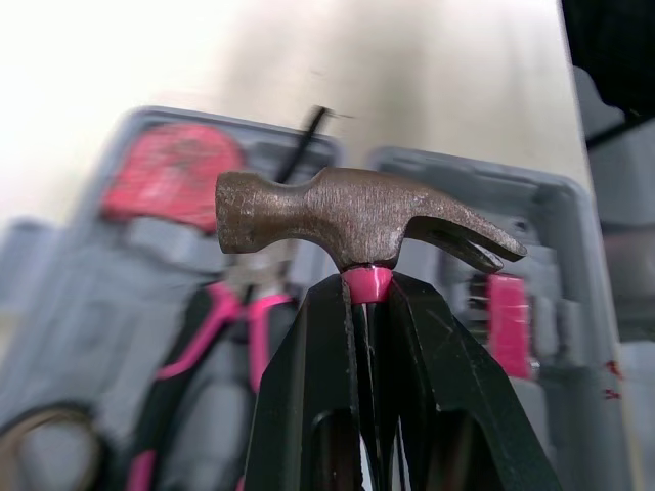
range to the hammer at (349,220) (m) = 0.094
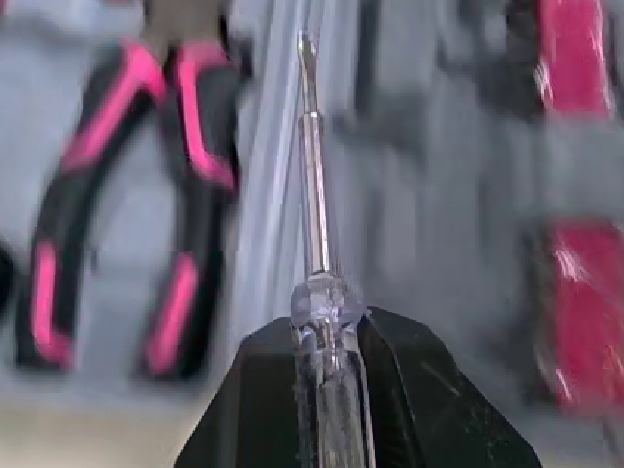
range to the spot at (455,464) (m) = 0.060
